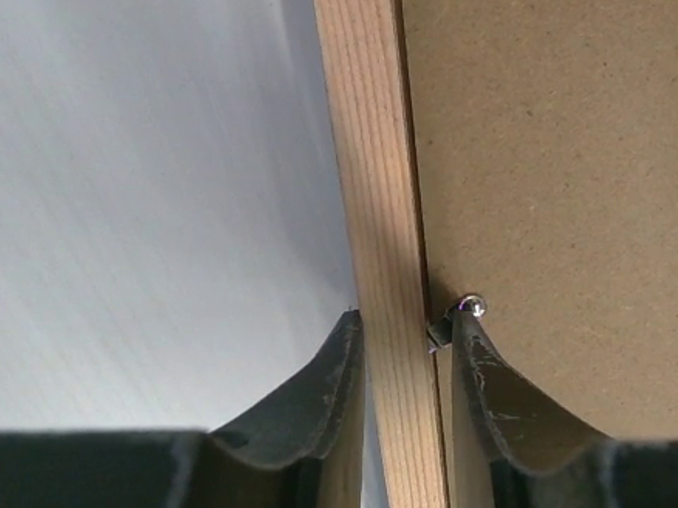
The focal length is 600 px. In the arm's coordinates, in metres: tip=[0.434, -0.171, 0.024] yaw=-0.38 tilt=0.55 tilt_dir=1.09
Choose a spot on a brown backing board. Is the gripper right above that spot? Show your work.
Brown backing board: at (660, 62)
Where the gripper would land: (403, 316)
Offset right in the picture: about 0.058 m
Offset up in the picture: about 0.061 m
Picture right, in the arm's axes = (cos(yaw), sin(yaw)) = (cos(-0.38), sin(-0.38)) = (0.929, -0.371)
Picture up, in the arm's axes = (-sin(yaw), cos(yaw)) = (0.371, 0.929)
Move = offset right * picture right + offset up * picture up = 0.058 * (0.929, -0.371) + 0.061 * (0.371, 0.929) = (0.077, 0.035) m
Goal = tip + move = (0.434, -0.171) + (0.077, 0.035) = (0.511, -0.136) m
Length of the move = sqrt(0.077^2 + 0.035^2) = 0.085 m
Lined up (within 0.02 m)? 0.085 >= 0.02, so no
